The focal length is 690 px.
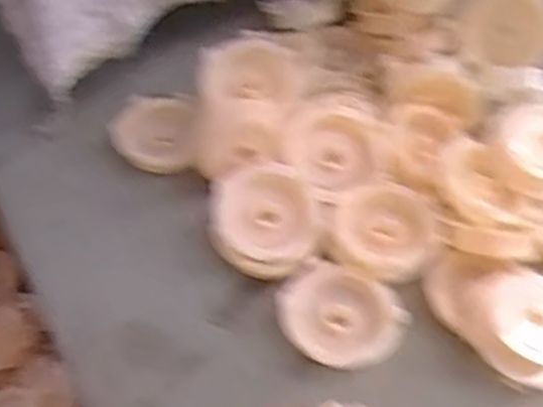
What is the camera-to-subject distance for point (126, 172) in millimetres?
435

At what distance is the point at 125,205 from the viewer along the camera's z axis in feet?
1.41

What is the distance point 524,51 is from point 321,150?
16.3 centimetres

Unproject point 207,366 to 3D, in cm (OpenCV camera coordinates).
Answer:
(-3.3, 8.3, 35.3)

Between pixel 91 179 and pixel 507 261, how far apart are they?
0.26 m

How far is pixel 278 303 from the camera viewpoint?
365 mm

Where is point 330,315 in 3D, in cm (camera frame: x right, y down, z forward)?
(3.1, 5.9, 36.4)

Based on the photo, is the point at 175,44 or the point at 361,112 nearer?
the point at 361,112

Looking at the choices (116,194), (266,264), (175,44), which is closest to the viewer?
(266,264)

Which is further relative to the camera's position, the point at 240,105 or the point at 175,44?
the point at 175,44

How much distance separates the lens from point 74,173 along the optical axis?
440mm

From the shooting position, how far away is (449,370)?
0.35 metres

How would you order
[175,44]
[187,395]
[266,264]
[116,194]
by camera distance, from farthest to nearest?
[175,44]
[116,194]
[266,264]
[187,395]

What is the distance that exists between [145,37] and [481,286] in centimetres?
28.1

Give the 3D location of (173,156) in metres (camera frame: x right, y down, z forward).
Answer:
(-0.062, -0.030, 0.435)

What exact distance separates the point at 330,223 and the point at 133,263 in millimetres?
118

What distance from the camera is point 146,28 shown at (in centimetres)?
48.6

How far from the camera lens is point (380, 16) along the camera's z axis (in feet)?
1.56

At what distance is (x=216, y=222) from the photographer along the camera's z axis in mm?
386

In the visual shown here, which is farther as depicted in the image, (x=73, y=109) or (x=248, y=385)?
(x=73, y=109)

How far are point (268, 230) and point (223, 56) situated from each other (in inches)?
4.58

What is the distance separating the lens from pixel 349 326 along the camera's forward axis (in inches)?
14.20

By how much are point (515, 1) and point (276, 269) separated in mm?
235
